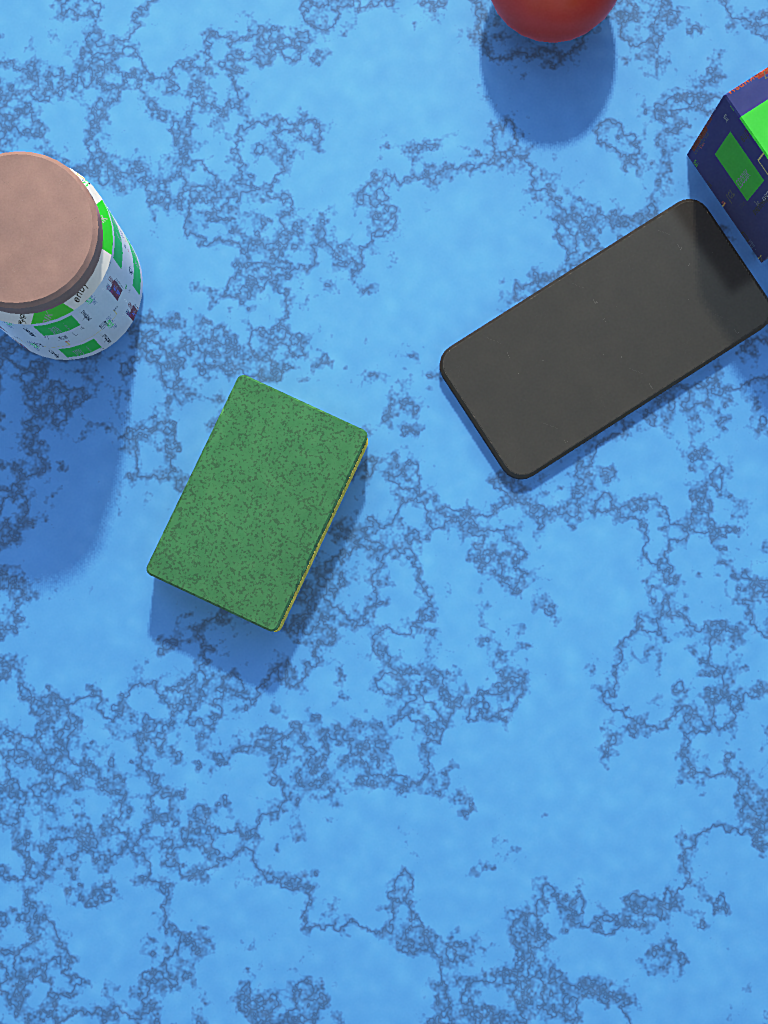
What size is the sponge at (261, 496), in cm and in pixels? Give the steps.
Real size: about 10.8 cm
Opposite edges: (211, 603), (305, 403)
Apparent size = sqrt((305 - 211)^2 + (603 - 403)^2) = 221 px
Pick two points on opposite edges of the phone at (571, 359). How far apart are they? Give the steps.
Real size: about 16.1 cm
Opposite edges: (472, 423), (737, 253)
Apparent size = sqrt((737 - 472)^2 + (423 - 253)^2) = 315 px
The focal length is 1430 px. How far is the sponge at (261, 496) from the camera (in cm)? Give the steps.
Depth = focal length * real size / apparent size = 1430 * 10.8 / 221 = 69.9 cm
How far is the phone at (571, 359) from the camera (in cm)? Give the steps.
Depth = focal length * real size / apparent size = 1430 * 16.1 / 315 = 73.1 cm
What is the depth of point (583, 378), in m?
0.722
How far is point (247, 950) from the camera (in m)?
0.704
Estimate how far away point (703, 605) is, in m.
0.720
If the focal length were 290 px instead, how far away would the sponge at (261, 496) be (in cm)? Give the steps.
Depth = focal length * real size / apparent size = 290 * 10.8 / 221 = 14.2 cm
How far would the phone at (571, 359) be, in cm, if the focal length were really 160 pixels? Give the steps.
Depth = focal length * real size / apparent size = 160 * 16.1 / 315 = 8.2 cm
